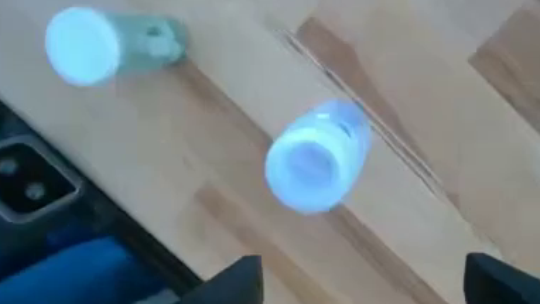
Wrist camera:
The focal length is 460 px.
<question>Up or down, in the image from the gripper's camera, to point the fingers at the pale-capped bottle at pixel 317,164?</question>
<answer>Should be up.</answer>
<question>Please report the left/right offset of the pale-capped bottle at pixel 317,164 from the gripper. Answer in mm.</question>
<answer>14 mm to the left to line up with the pale-capped bottle at pixel 317,164.</answer>
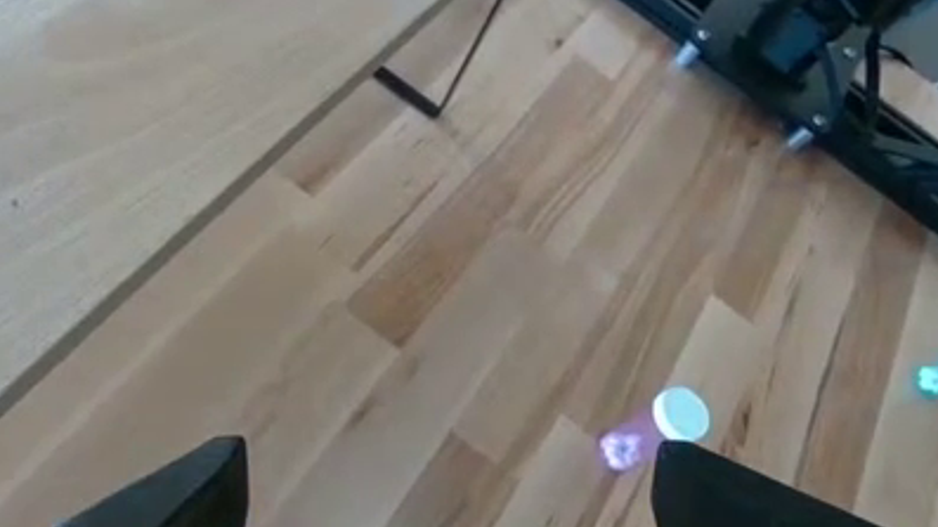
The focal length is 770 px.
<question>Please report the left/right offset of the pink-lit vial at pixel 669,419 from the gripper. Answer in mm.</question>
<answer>116 mm to the right to line up with the pink-lit vial at pixel 669,419.</answer>
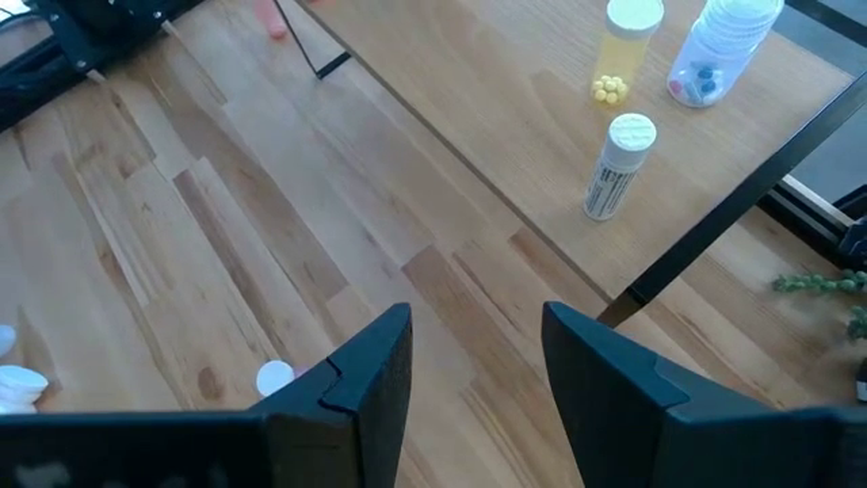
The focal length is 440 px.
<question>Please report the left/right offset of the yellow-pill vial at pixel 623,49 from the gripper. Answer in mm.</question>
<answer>82 mm to the right to line up with the yellow-pill vial at pixel 623,49.</answer>
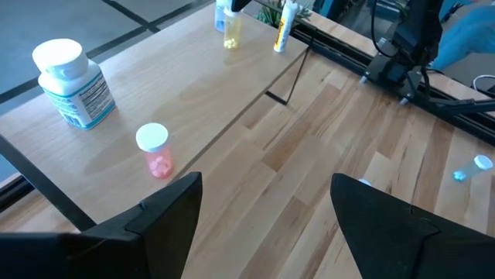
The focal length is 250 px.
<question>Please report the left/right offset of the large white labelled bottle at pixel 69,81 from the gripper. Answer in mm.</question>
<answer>177 mm to the left to line up with the large white labelled bottle at pixel 69,81.</answer>
